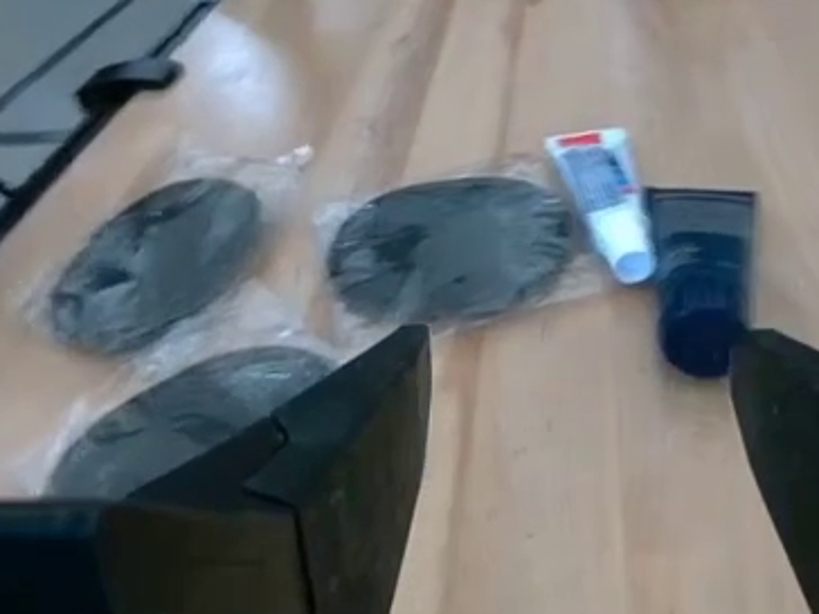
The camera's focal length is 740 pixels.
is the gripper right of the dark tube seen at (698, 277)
no

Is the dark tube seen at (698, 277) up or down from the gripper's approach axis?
down

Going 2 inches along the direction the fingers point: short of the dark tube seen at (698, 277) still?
yes

